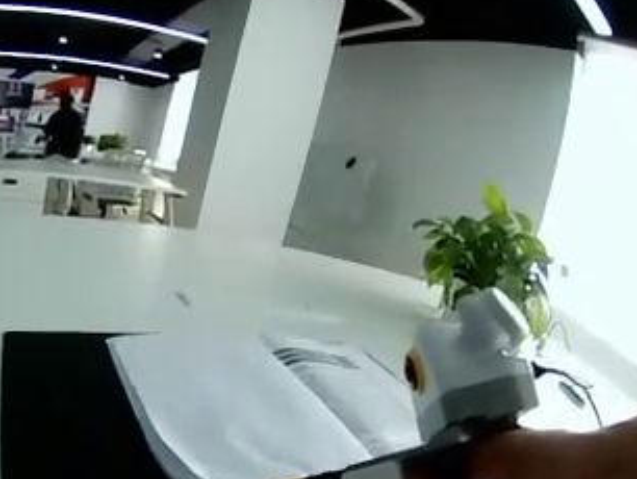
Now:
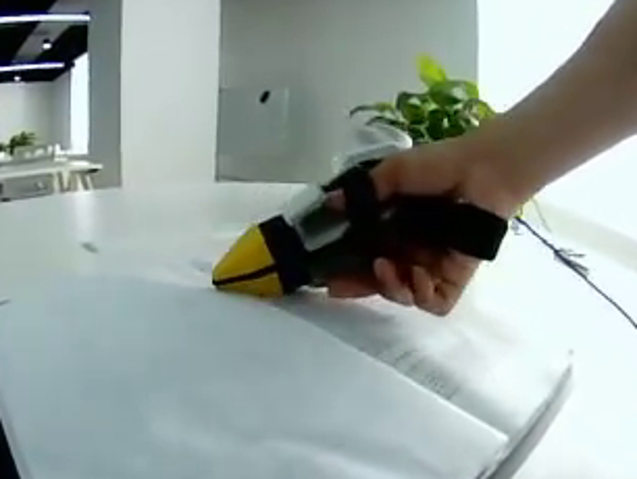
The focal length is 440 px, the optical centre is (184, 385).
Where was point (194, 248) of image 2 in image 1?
[265, 324]
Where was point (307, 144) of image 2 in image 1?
[378, 219]
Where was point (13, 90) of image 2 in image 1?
[114, 87]
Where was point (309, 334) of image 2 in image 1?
[323, 414]
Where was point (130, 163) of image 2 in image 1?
[210, 198]
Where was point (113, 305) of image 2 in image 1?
[204, 360]
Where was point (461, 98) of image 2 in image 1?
[512, 231]
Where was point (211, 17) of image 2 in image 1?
[319, 75]
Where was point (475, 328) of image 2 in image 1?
hidden
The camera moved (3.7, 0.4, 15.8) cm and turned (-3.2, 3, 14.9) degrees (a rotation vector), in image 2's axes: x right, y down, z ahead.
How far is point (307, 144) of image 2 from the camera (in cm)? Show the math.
Match in image 1: (378, 219)
Lens distortion: too large to triangulate
Depth by eye: about 283.0 cm
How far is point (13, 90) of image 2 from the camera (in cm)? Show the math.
Match in image 1: (114, 87)
Lens distortion: too large to triangulate
Depth by eye: about 522.2 cm
